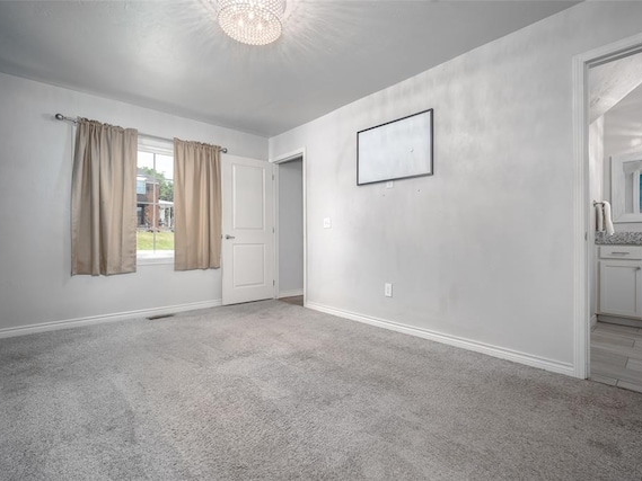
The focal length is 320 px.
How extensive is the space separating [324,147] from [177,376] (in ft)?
9.73

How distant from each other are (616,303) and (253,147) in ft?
16.1

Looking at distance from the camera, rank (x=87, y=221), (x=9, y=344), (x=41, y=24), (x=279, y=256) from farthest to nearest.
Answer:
(x=279, y=256) > (x=87, y=221) > (x=9, y=344) > (x=41, y=24)

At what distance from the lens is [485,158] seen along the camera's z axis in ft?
8.04

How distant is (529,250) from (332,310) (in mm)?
2279

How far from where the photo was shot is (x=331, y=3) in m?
2.06

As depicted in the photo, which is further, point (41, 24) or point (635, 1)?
point (41, 24)

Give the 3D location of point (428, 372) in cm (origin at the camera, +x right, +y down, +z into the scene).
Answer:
(74, 90, 213)

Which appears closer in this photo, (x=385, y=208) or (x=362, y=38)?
(x=362, y=38)

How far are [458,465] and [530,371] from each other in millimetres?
1251

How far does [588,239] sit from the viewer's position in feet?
6.63

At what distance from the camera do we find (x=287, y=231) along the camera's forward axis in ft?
17.1

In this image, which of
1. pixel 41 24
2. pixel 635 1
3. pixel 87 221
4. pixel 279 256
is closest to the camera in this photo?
pixel 635 1

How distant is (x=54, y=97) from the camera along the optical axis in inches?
130

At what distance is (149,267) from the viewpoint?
3855 mm

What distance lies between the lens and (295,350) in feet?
8.49

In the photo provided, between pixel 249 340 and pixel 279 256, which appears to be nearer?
pixel 249 340

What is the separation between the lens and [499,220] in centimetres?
238

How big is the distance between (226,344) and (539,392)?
91.2 inches

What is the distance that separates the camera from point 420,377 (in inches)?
80.4

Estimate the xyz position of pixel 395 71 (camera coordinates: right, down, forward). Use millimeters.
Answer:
(696, -1572, 2904)

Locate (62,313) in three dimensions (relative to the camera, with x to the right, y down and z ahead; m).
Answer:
(-2.63, 0.75, 3.32)

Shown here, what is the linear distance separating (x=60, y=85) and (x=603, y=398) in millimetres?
5109
